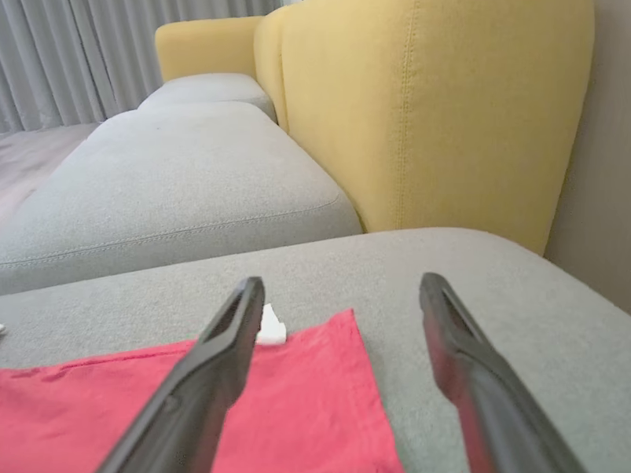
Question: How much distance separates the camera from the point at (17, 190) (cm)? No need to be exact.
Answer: Depth: 188 cm.

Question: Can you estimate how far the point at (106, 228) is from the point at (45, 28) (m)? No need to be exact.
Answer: About 3.39 m apart.

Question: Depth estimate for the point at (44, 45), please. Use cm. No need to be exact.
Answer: 306 cm from the camera.

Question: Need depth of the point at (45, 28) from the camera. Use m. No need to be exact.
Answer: 3.02 m or so.

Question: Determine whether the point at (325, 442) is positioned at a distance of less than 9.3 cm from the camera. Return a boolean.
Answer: false

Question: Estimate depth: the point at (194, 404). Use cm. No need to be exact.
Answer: Somewhere near 7 cm.

